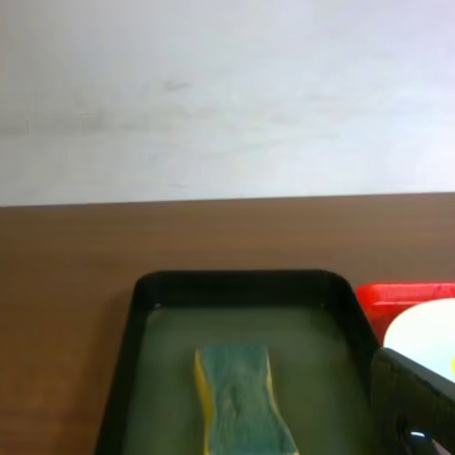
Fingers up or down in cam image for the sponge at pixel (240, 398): Down.
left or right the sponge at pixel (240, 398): Right.
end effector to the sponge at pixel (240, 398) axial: 12 cm.
